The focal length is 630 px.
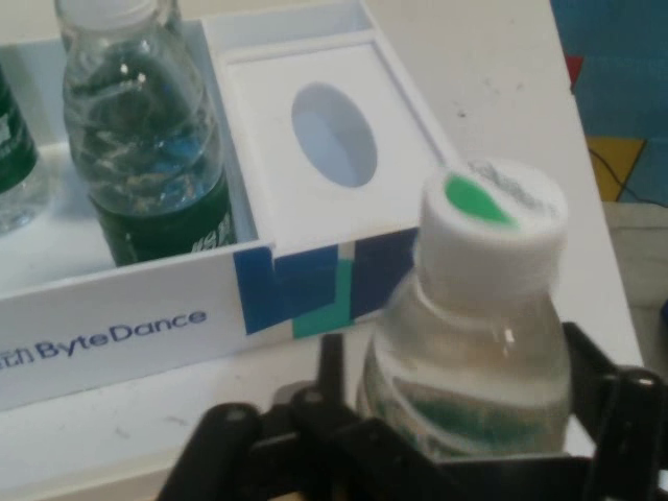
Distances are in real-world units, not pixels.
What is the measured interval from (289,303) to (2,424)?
145 millimetres

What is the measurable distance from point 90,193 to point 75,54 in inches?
2.39

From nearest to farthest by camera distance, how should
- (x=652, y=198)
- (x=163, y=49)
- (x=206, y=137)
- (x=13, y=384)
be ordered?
(x=163, y=49) < (x=206, y=137) < (x=13, y=384) < (x=652, y=198)

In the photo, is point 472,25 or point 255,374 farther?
point 472,25

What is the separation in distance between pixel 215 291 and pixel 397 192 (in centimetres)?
9.8

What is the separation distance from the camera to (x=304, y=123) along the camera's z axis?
1.154ft

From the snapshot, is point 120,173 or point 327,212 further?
point 327,212

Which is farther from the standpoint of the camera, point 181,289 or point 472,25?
point 472,25

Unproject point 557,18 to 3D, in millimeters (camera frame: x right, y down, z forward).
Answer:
(312, -324, 892)

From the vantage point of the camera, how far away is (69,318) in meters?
0.269

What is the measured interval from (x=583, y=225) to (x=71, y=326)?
0.299 metres

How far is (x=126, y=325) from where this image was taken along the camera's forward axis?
28.3 cm

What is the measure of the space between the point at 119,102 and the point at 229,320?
11.8 centimetres

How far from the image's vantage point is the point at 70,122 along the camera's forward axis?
24.2cm

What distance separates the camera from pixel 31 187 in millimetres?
368

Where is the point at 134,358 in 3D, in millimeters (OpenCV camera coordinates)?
(-96, 52, 302)

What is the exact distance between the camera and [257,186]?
0.989 ft

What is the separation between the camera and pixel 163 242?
0.269 meters

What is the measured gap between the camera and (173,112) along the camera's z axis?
23.7cm

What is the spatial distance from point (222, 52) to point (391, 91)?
3.99 inches

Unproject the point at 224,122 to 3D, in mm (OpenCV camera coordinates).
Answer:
(-58, -67, 335)

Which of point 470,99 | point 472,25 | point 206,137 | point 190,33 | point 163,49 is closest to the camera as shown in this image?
point 163,49

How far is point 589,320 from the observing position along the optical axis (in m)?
0.350
